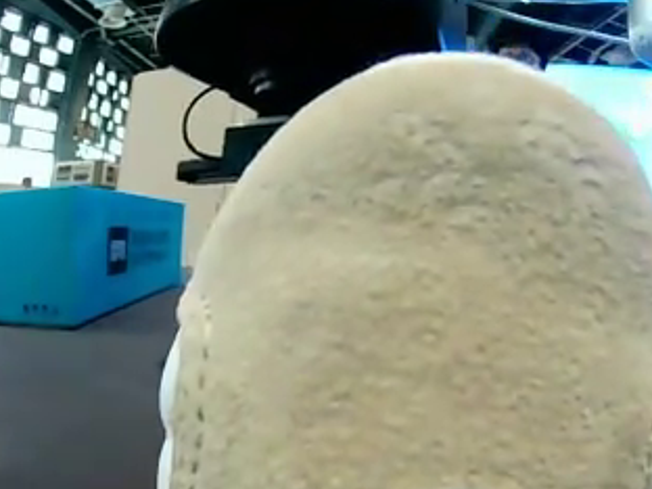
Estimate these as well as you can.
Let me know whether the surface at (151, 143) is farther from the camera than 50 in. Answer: Yep.
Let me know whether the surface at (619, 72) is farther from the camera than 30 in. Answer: Yep.
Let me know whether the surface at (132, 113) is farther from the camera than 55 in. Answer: Yep.
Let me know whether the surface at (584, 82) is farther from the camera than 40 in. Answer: Yep.
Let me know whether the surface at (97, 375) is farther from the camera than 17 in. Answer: Nope.
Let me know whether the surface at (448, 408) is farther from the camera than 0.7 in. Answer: Yep.
